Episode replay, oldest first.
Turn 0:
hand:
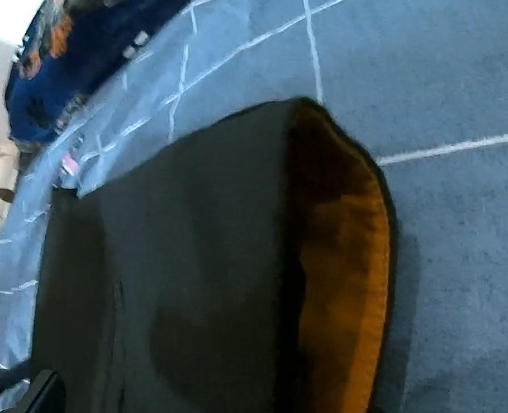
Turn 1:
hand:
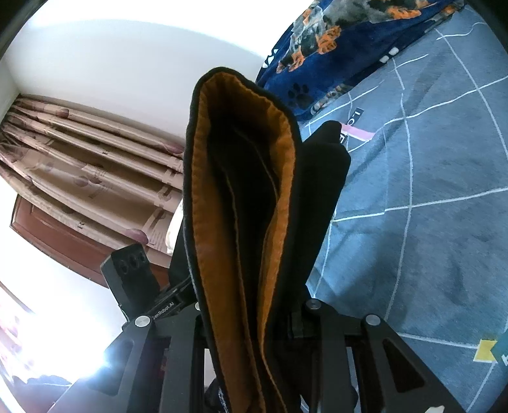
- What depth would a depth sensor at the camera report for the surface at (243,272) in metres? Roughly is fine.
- 0.08 m
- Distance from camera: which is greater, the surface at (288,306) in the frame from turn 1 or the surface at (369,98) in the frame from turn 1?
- The surface at (369,98) in the frame from turn 1
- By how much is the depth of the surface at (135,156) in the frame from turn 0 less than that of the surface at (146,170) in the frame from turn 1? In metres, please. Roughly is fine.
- 0.70 m
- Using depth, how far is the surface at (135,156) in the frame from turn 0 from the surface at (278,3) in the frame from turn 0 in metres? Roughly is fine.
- 0.17 m
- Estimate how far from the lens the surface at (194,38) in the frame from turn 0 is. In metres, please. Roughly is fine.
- 0.29 m
